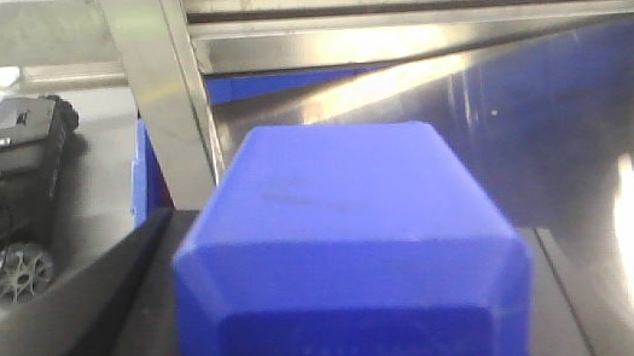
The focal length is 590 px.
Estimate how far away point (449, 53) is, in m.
0.63
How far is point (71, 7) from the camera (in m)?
0.52
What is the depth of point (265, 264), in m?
0.07
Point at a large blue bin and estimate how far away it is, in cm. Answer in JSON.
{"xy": [352, 274], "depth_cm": 6.9}
